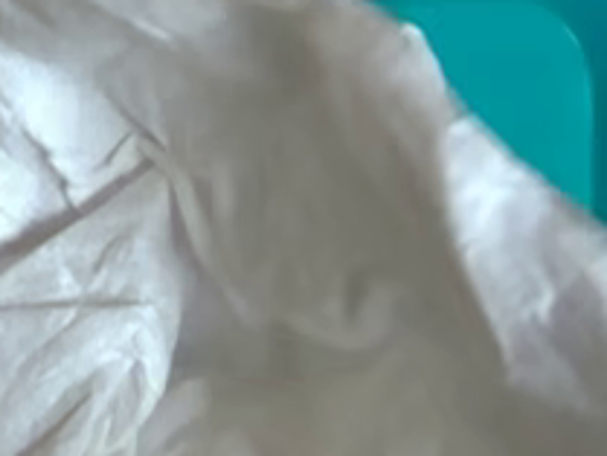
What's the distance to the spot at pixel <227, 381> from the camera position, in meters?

0.165 m

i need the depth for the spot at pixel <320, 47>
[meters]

0.162 m

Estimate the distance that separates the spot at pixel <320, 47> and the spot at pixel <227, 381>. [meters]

0.059 m

